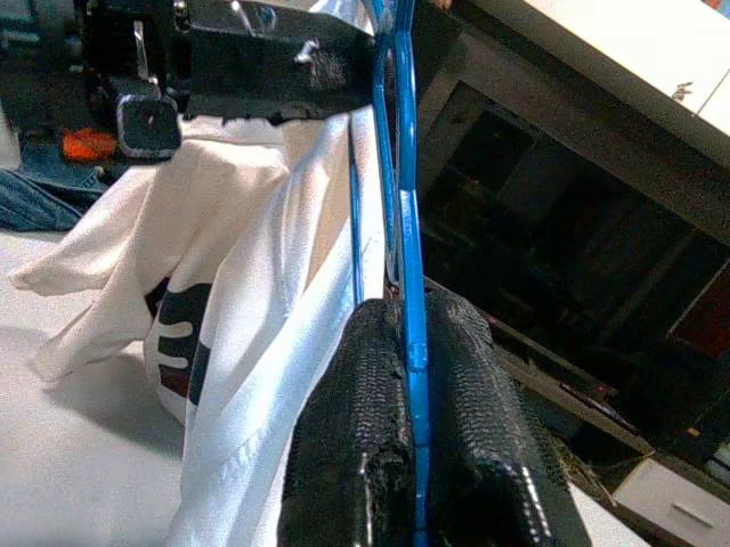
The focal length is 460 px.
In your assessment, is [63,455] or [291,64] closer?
[291,64]

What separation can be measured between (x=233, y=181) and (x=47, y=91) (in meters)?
0.132

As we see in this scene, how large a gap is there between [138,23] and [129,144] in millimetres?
35

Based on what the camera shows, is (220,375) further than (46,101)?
Yes

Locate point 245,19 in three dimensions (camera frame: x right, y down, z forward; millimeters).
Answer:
(-36, -76, 139)

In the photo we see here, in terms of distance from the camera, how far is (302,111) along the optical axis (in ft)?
0.531

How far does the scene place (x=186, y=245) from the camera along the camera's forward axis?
283 mm

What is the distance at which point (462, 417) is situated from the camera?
6.0 centimetres

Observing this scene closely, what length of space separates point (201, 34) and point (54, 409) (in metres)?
0.264

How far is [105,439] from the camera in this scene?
0.287m

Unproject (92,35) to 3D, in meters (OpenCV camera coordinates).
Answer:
(-0.076, -0.065, 0.128)

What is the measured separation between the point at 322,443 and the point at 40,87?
13.1cm

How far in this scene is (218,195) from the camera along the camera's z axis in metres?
0.266

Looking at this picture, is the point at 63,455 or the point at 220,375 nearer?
the point at 220,375

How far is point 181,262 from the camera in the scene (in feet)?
0.933

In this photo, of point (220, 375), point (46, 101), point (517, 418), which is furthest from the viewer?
point (220, 375)

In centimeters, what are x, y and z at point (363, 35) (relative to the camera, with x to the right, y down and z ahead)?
(0.0, -8.1, 15.8)

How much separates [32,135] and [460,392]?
0.144m

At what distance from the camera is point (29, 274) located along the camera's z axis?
30.2 centimetres

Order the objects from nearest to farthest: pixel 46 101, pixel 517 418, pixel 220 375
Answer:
pixel 517 418, pixel 46 101, pixel 220 375

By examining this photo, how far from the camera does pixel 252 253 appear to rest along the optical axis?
195 millimetres

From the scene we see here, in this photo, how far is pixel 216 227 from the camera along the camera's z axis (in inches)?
10.79

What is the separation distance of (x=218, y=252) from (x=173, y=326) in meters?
0.062
